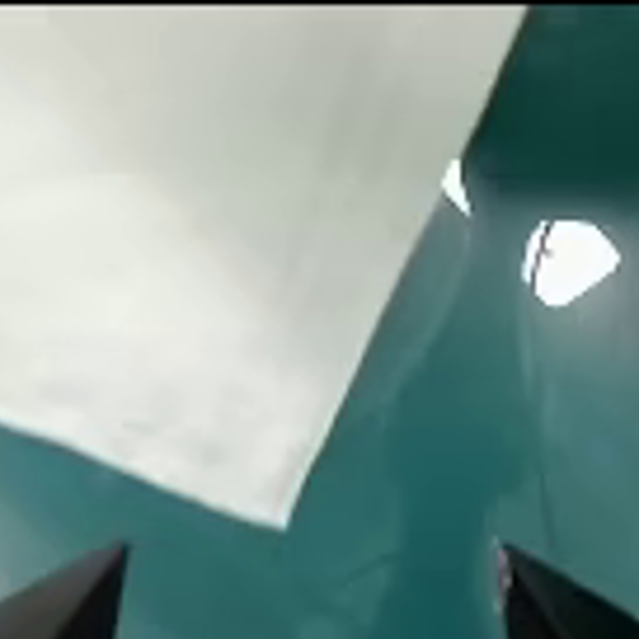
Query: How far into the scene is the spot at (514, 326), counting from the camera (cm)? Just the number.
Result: 20.5
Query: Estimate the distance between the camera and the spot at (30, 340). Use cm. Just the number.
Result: 22.4
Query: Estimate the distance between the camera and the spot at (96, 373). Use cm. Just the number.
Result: 22.5
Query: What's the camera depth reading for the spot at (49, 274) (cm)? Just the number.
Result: 21.8
